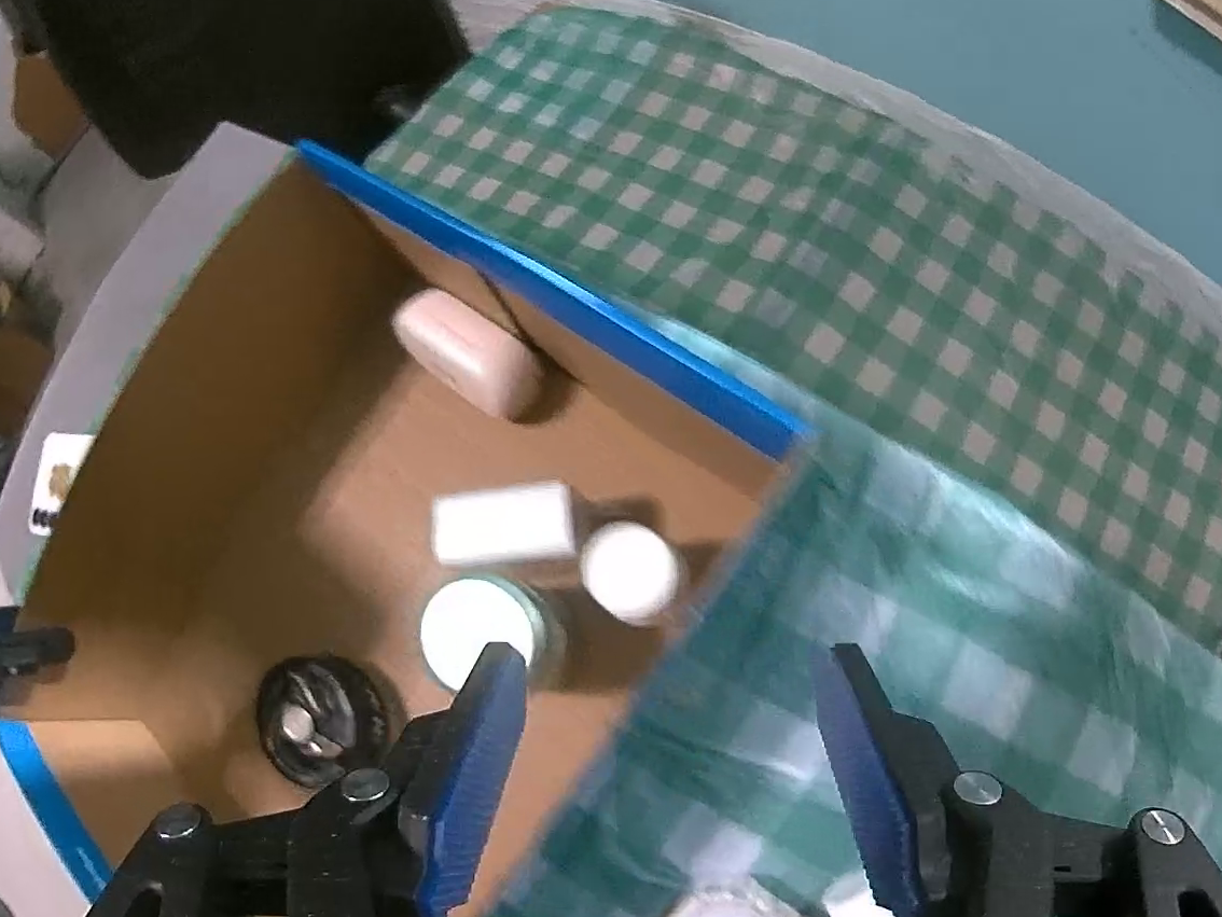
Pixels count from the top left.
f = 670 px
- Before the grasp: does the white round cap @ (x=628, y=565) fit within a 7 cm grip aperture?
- Yes.
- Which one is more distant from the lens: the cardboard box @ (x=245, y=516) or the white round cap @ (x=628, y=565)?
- It's the cardboard box.
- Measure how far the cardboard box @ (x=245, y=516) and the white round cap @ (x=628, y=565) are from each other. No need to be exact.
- Looks like 22 cm.
